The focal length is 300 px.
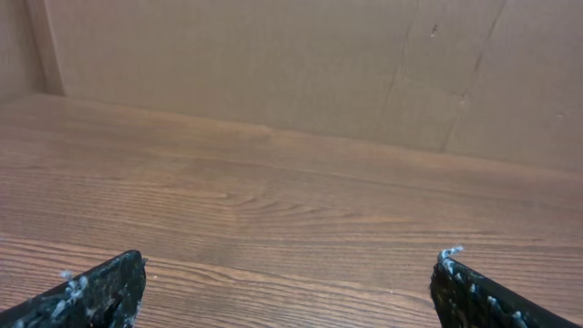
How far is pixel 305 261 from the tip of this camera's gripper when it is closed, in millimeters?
235

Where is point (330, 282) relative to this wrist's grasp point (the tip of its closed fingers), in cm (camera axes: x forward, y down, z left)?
(20.4, 8.6, -3.9)

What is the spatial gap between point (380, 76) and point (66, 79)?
2.118 feet

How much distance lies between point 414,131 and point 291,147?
0.26m

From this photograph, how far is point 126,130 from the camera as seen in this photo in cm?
52.9

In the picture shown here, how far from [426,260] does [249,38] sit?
469 mm

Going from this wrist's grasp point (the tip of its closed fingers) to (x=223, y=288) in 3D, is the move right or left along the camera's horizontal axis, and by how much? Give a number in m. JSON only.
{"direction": "left", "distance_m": 0.064}

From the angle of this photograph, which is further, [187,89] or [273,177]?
[187,89]

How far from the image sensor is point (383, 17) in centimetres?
51.9

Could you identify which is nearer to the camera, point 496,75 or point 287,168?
point 287,168

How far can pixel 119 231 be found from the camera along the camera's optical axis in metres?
0.32

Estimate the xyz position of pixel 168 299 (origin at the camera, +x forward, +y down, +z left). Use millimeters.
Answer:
(262, 120, 110)

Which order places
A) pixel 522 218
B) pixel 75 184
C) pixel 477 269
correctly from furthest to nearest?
pixel 522 218 → pixel 75 184 → pixel 477 269

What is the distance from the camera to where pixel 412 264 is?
33.4cm

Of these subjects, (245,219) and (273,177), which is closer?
(245,219)

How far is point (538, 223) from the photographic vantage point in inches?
17.22

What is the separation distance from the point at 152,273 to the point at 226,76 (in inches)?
16.32

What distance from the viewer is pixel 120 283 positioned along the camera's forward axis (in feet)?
0.27

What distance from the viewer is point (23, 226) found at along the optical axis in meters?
0.31

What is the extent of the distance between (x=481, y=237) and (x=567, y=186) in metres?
0.32

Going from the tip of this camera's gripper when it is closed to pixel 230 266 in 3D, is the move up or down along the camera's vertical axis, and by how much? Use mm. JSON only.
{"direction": "down", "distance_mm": 70}

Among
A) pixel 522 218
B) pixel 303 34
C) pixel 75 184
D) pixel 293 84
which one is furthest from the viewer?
pixel 293 84

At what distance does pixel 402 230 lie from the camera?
0.38 m

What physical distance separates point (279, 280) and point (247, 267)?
35mm

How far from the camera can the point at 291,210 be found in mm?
391

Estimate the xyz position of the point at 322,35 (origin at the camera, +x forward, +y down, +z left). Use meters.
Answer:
(0.540, -0.235, -0.056)

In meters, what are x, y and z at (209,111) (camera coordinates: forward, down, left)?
(0.625, -0.111, 0.176)
